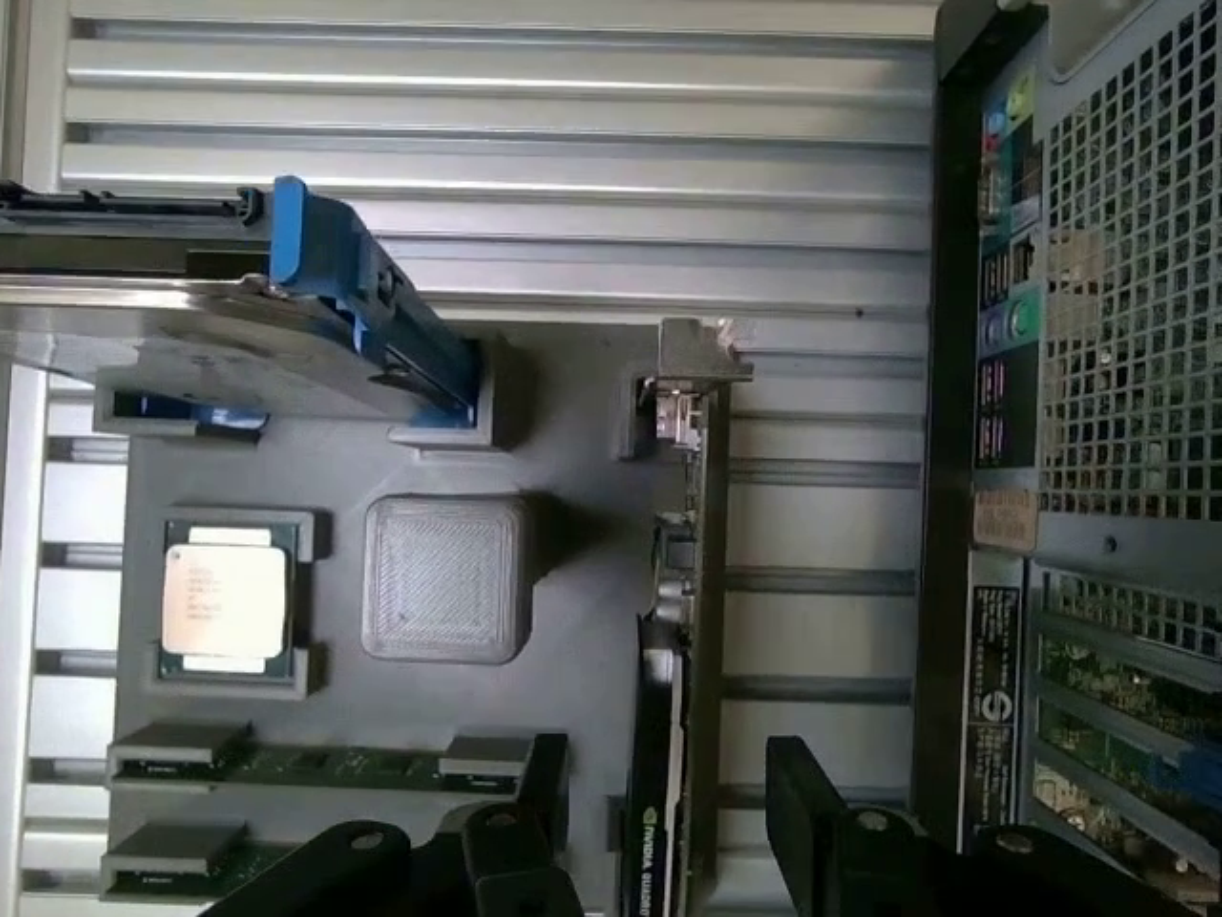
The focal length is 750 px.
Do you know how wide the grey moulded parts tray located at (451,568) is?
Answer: 2.9 cm.
